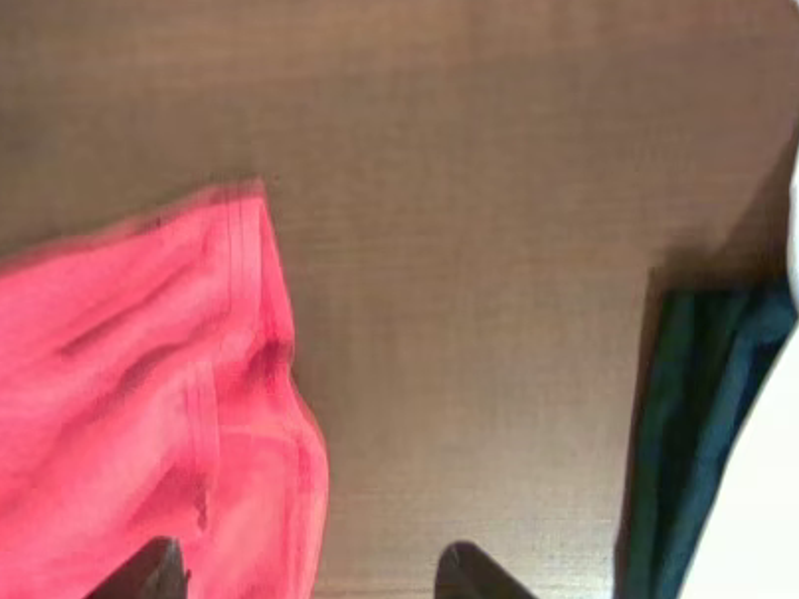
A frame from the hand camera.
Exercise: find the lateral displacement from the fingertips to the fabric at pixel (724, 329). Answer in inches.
right by 7.2
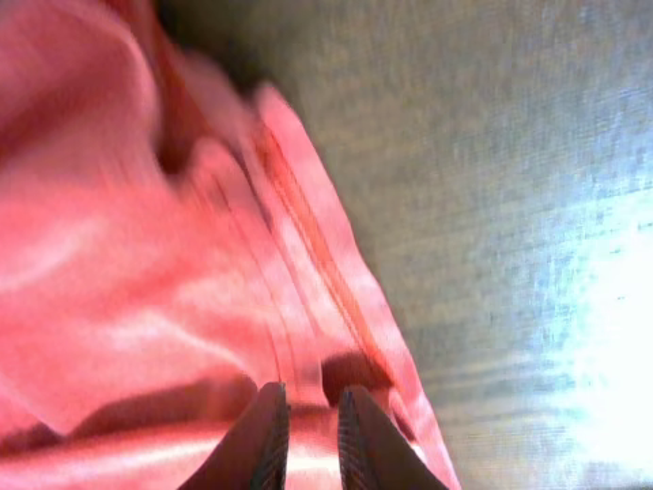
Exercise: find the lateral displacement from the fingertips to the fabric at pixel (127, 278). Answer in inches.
left by 2.4
